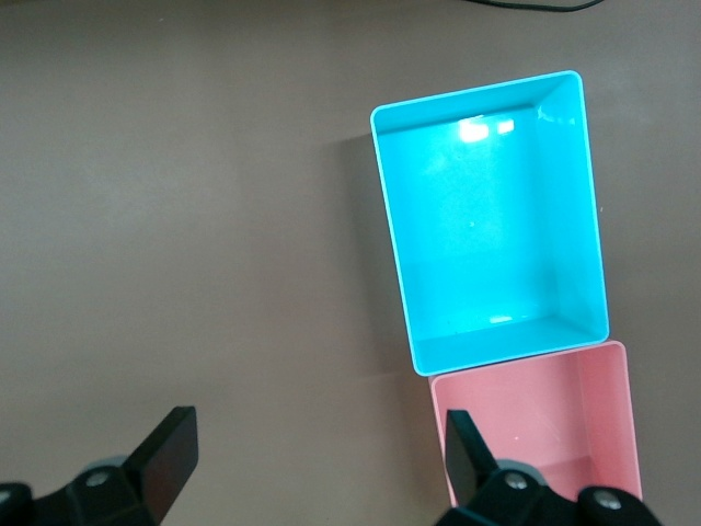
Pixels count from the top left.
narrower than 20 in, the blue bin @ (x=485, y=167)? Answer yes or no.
Yes
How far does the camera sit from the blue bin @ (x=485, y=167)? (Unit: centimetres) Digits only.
58.1
